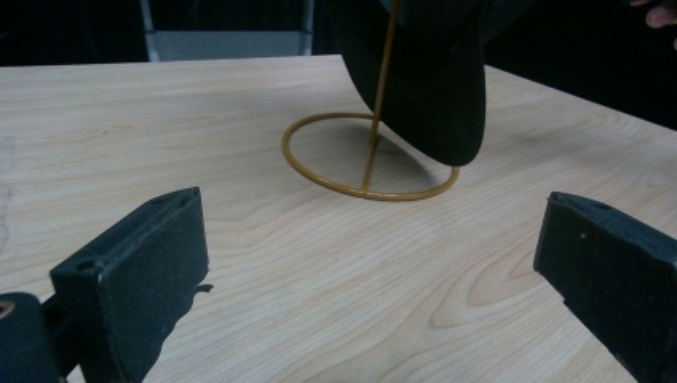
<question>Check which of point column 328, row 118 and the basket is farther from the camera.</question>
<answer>Not in this picture</answer>
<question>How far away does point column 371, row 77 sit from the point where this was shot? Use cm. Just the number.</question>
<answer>29.8</answer>
